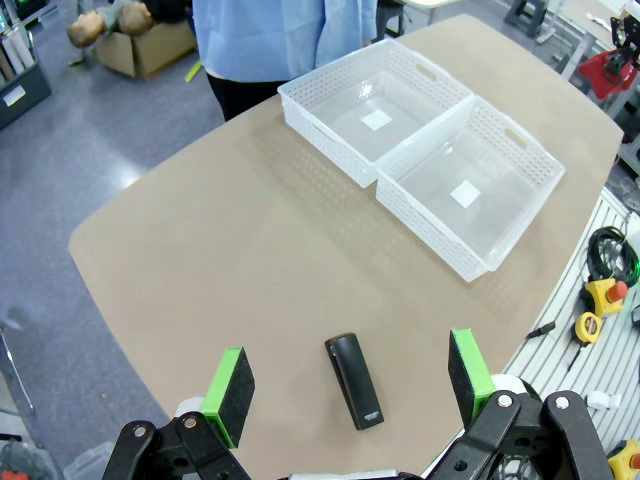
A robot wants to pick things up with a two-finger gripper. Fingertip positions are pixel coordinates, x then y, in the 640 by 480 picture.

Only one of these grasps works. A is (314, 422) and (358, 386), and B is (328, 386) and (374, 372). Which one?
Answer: B

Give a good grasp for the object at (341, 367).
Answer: [[332, 387], [372, 373]]

